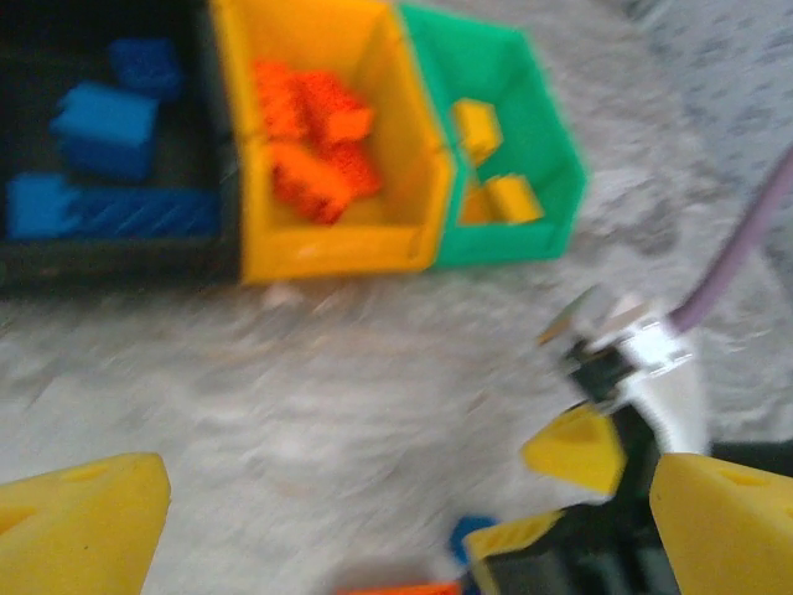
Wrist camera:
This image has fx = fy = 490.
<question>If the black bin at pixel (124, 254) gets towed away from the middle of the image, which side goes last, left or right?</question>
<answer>right</answer>
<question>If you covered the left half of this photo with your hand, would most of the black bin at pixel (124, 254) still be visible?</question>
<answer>no</answer>
